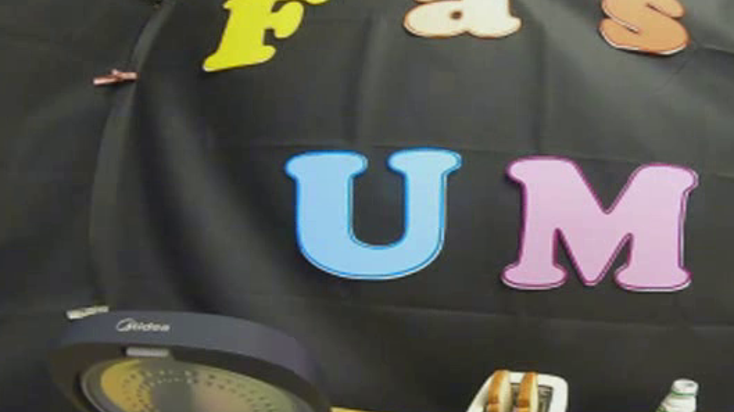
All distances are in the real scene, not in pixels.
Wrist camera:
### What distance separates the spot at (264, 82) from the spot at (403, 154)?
357 millimeters.

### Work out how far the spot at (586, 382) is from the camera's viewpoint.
707 millimeters.

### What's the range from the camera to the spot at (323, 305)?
854 millimeters.

